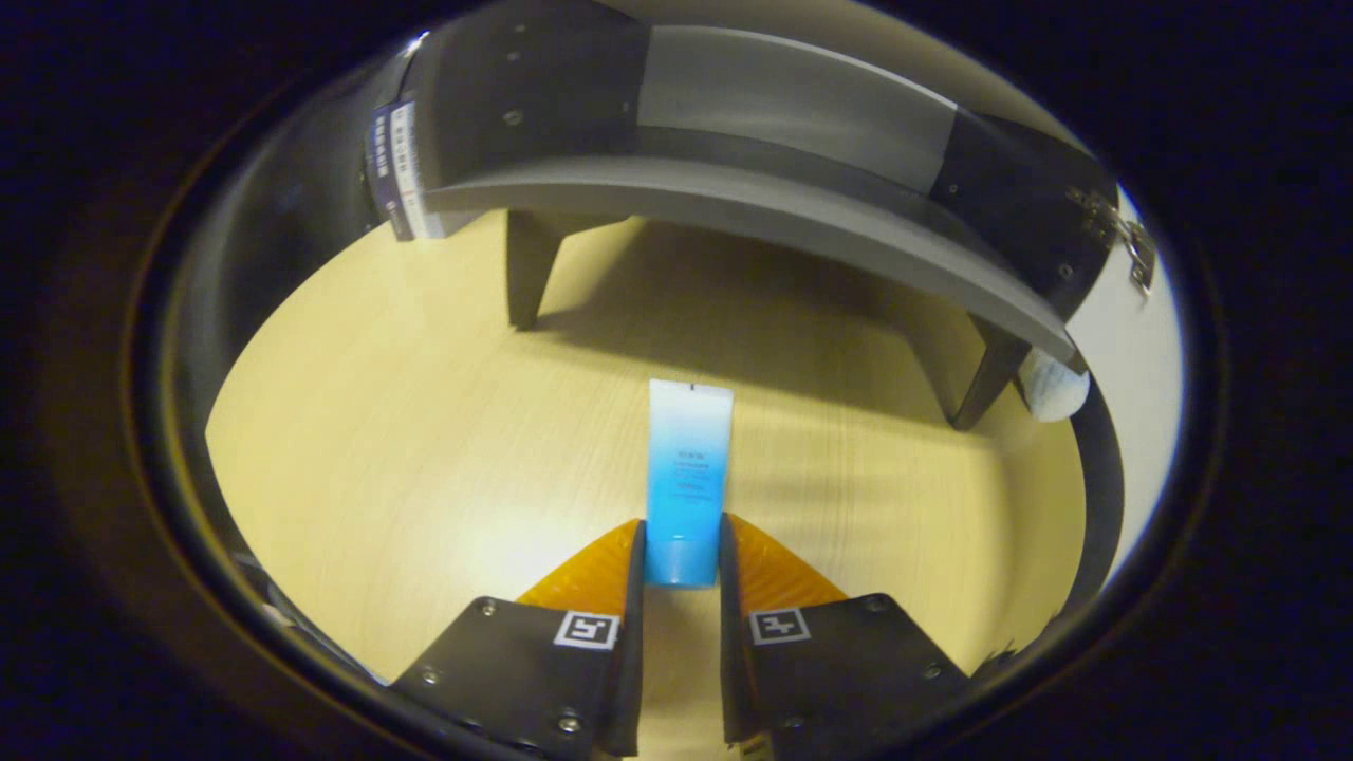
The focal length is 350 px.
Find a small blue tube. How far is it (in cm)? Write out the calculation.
Position in the image: (688, 405)
Opposite edges: (648, 483), (724, 485)
Size in the image = sqrt((724 - 648)**2 + (485 - 483)**2) = 76 px
Actual size ~ 3.2 cm
Distance = focal length * actual size / size in the image = 350 * 3.2 / 76 = 14.7 cm
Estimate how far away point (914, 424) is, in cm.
19.2
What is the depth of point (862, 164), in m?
0.234
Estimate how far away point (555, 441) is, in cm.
17.0
